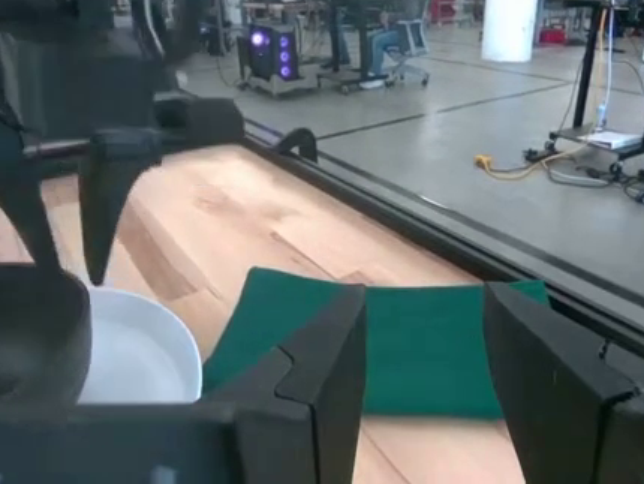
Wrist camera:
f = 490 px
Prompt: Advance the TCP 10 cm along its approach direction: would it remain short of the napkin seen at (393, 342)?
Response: Yes.

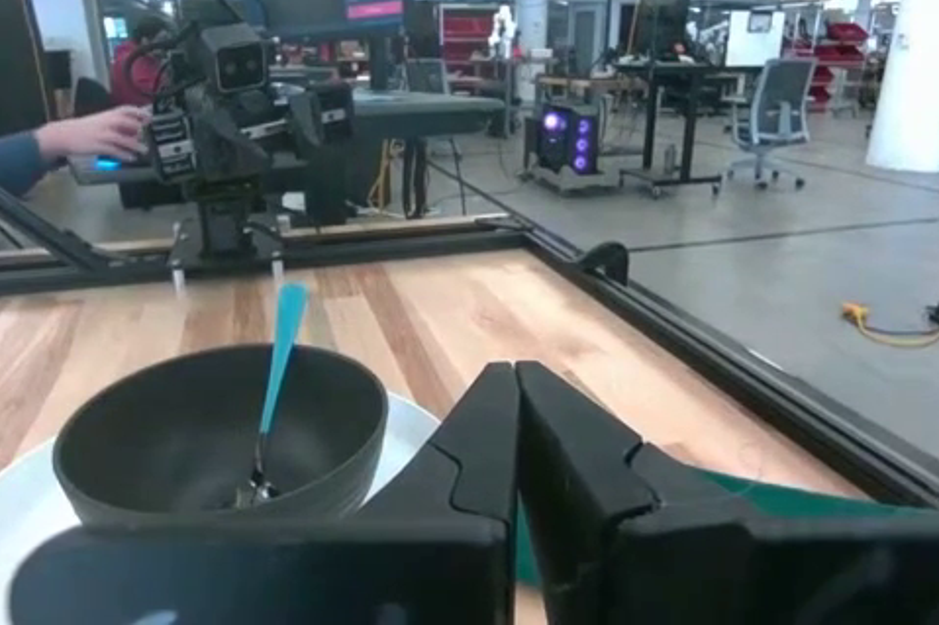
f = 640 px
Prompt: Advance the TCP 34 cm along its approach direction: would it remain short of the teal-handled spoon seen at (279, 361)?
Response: No.

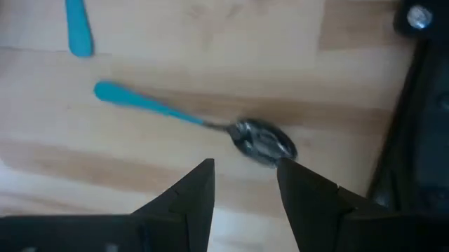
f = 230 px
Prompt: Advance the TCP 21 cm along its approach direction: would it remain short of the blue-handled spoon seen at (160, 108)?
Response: No.

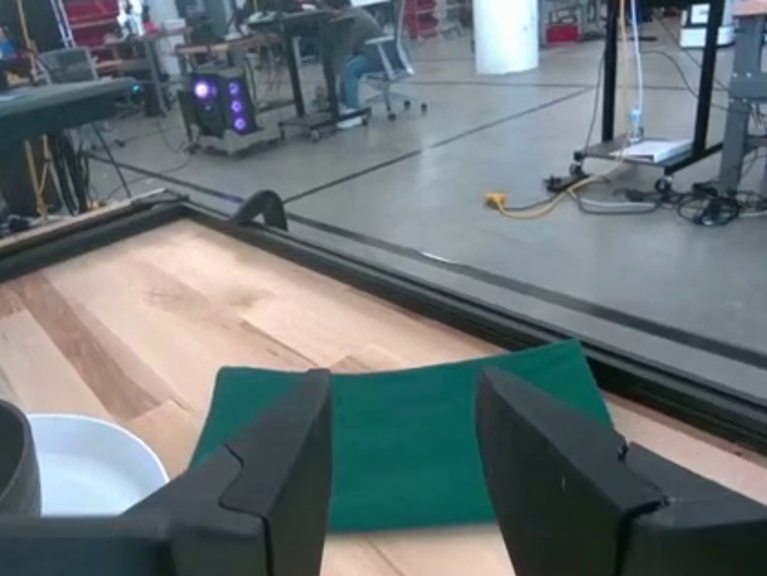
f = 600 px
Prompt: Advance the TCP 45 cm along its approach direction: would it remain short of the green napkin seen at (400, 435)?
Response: No.

